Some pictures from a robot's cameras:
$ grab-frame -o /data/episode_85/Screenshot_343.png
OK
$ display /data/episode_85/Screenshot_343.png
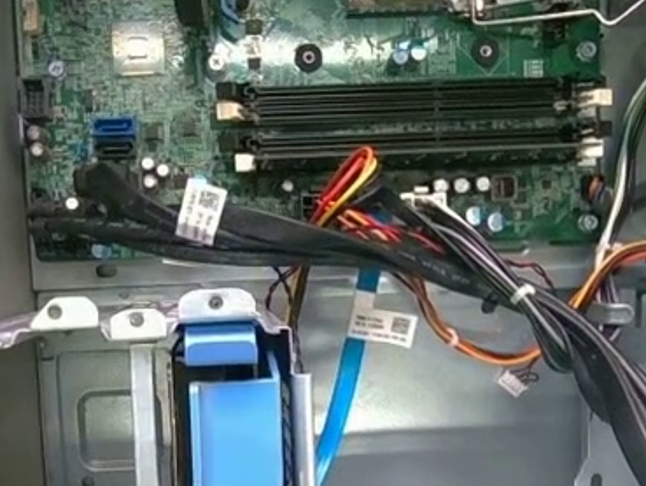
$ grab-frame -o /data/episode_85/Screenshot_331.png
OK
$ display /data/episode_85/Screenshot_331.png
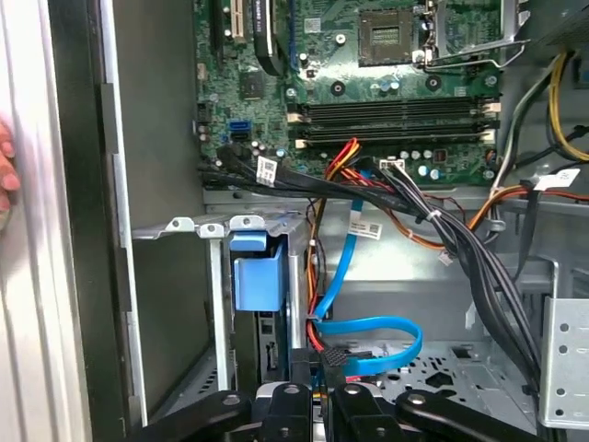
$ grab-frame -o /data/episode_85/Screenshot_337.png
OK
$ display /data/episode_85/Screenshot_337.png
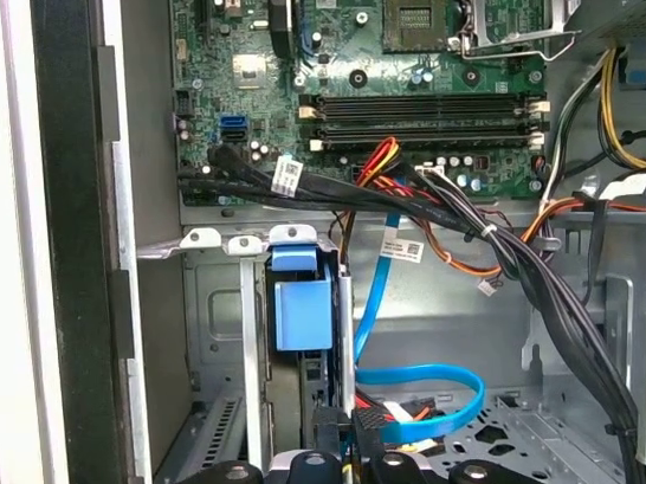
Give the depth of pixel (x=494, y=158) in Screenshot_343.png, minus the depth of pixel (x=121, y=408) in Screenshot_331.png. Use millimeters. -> 128
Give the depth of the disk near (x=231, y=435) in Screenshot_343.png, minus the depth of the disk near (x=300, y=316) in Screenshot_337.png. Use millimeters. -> -23
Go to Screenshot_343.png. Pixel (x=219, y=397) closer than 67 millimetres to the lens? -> No
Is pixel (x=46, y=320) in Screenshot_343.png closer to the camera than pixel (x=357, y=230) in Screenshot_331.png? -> Yes
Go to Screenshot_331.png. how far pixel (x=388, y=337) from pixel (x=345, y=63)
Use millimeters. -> 239
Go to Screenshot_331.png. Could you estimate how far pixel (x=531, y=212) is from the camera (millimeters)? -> 221
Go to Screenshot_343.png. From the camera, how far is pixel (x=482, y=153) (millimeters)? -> 301
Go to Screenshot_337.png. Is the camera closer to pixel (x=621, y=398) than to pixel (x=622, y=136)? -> Yes
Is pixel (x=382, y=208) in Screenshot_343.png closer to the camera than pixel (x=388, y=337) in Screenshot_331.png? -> Yes
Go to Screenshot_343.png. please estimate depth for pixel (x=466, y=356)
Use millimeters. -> 324
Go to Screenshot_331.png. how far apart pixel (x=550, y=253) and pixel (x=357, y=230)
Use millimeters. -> 120
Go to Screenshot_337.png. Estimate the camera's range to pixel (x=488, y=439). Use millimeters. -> 290
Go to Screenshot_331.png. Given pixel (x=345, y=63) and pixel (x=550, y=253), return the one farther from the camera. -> pixel (x=345, y=63)
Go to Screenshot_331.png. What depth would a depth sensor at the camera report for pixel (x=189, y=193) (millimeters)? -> 296
